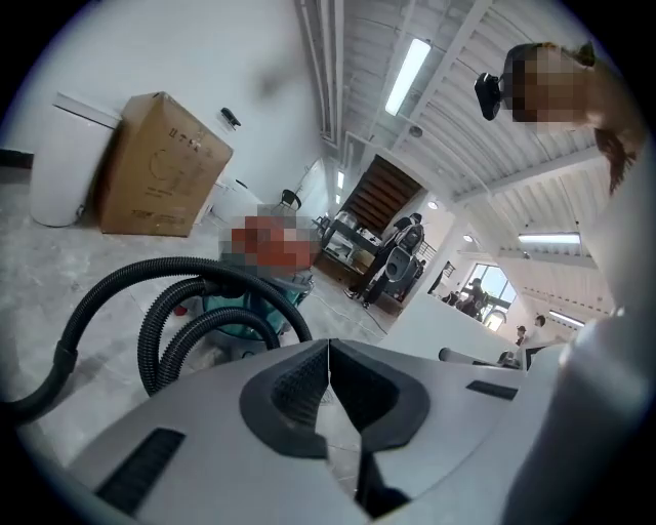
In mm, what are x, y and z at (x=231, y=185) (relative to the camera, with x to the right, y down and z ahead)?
(-1172, -994, 1604)

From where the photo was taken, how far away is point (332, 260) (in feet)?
9.23

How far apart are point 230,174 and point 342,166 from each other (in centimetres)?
328.4

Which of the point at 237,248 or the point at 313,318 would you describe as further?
the point at 313,318

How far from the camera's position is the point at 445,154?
1898mm

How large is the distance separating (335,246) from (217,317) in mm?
3212

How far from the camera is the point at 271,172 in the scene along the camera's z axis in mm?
2475

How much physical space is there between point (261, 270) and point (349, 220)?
362.5 centimetres

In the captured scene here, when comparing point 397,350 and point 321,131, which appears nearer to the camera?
point 397,350

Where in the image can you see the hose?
[162,308]

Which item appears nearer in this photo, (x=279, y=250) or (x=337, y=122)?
(x=279, y=250)

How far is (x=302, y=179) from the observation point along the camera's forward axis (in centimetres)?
375.2

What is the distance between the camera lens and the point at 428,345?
655mm

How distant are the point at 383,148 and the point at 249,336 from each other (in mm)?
3536

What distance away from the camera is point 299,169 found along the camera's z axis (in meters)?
3.28

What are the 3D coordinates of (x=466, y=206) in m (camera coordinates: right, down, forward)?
(3.019, -1.278, 2.547)

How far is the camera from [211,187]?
2.526ft

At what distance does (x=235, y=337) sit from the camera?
0.38m
